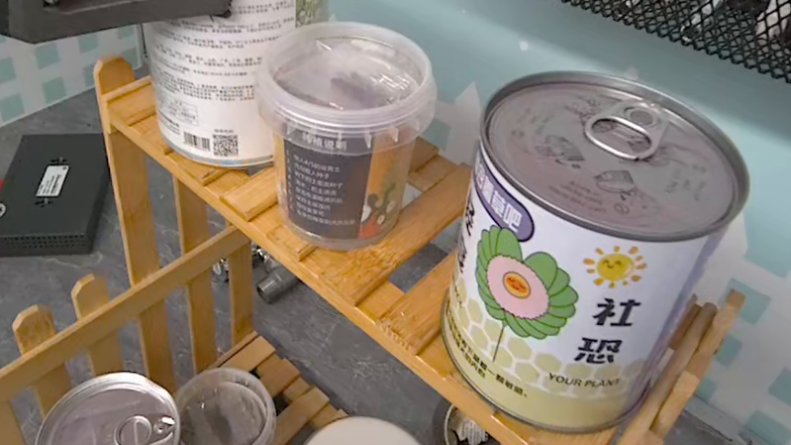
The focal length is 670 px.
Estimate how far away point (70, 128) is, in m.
0.815
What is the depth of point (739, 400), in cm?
58.1
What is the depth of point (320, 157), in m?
0.249
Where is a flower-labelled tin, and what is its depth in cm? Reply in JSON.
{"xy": [592, 258], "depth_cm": 17.7}
